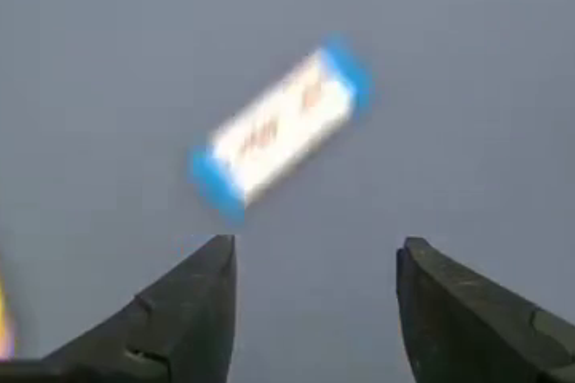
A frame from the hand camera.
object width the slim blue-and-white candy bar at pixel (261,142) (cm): 3.6
